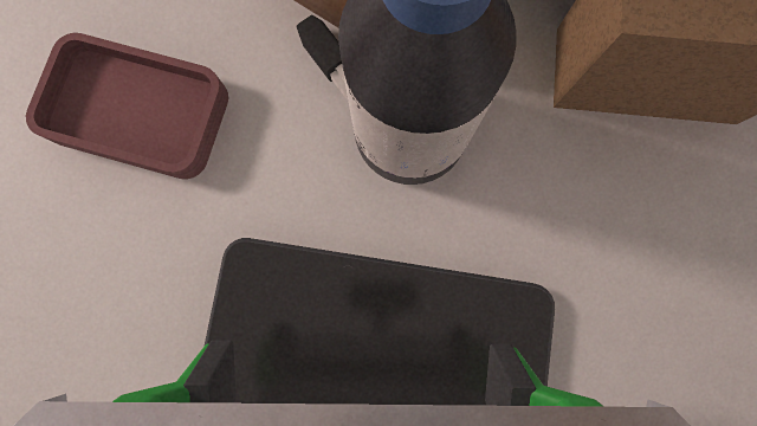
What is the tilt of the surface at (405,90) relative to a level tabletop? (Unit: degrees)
60
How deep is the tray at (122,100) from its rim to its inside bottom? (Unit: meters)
0.01
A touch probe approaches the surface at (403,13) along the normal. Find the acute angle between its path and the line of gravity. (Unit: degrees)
89
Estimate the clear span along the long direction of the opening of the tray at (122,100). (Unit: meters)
0.08
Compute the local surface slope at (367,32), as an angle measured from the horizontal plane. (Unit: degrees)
60
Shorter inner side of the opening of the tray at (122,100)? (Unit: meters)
0.05
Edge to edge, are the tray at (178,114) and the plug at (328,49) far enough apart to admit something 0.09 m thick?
No
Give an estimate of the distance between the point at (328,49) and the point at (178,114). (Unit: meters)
0.08
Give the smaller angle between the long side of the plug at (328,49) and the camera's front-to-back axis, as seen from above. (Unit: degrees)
33
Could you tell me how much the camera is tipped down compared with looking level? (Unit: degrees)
81
